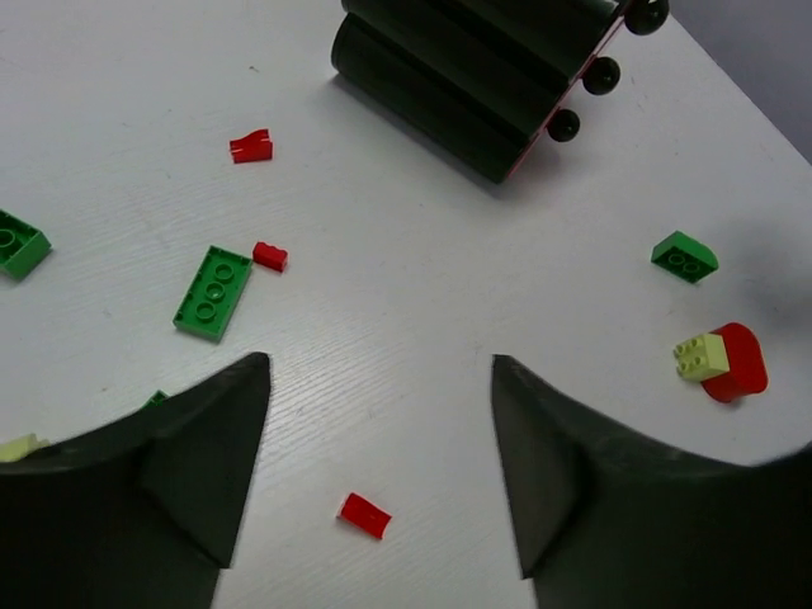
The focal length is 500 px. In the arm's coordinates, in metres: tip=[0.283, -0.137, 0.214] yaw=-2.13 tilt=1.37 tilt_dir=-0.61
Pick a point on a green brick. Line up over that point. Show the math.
Green brick: at (212, 297)
Where the gripper would land: (309, 474)
Gap right in the image ~ -0.078 m
Gap up in the image ~ 0.112 m
Image right, in the arm's axes = (cos(yaw), sin(yaw)) = (cos(-2.13), sin(-2.13)) = (-0.531, -0.848)
Image up, in the arm's axes = (-sin(yaw), cos(yaw)) = (0.848, -0.531)
Move = gap right * image right + gap up * image up = -0.078 * (-0.531, -0.848) + 0.112 * (0.848, -0.531) = (0.136, 0.007) m
New position = tip + move = (0.283, -0.137) + (0.136, 0.007) = (0.419, -0.130) m
Length of the move = sqrt(0.136**2 + 0.007**2) = 0.136 m
Lined up before the move (within 0.02 m)? 0.136 >= 0.02, so no
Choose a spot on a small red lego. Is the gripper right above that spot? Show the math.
Small red lego: at (359, 513)
Where the gripper would land: (309, 474)
Gap right in the image ~ 0.032 m
Gap up in the image ~ -0.023 m
Image right, in the arm's axes = (cos(yaw), sin(yaw)) = (cos(-2.13), sin(-2.13)) = (-0.531, -0.848)
Image up, in the arm's axes = (-sin(yaw), cos(yaw)) = (0.848, -0.531)
Move = gap right * image right + gap up * image up = 0.032 * (-0.531, -0.848) + (-0.023) * (0.848, -0.531) = (-0.036, -0.015) m
New position = tip + move = (0.283, -0.137) + (-0.036, -0.015) = (0.247, -0.152) m
Length of the move = sqrt((-0.036)**2 + (-0.015)**2) = 0.039 m
Lined up (within 0.02 m)? 0.039 >= 0.02, so no
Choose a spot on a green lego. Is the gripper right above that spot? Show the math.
Green lego: at (680, 254)
Where the gripper would land: (309, 474)
Gap right in the image ~ 0.319 m
Gap up in the image ~ 0.205 m
Image right, in the arm's axes = (cos(yaw), sin(yaw)) = (cos(-2.13), sin(-2.13)) = (-0.531, -0.848)
Image up, in the arm's axes = (-sin(yaw), cos(yaw)) = (0.848, -0.531)
Move = gap right * image right + gap up * image up = 0.319 * (-0.531, -0.848) + 0.205 * (0.848, -0.531) = (0.004, -0.379) m
New position = tip + move = (0.283, -0.137) + (0.004, -0.379) = (0.287, -0.516) m
Length of the move = sqrt(0.004**2 + (-0.379)**2) = 0.379 m
Lined up (within 0.02 m)? 0.379 >= 0.02, so no
